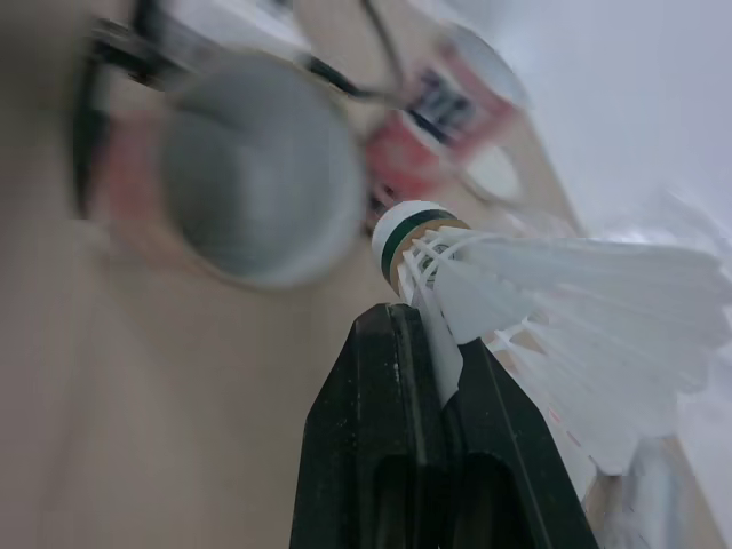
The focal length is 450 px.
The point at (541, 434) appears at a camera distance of 6.1 cm.
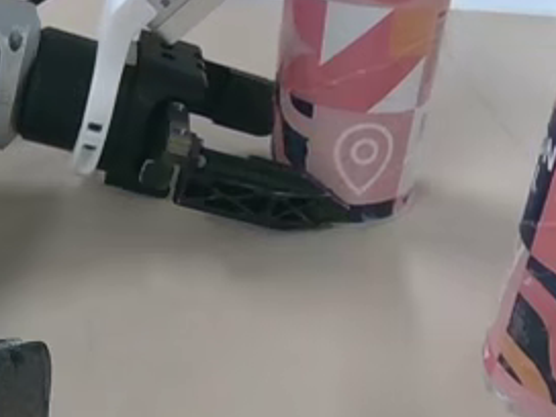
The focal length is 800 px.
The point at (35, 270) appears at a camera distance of 30.1 cm.
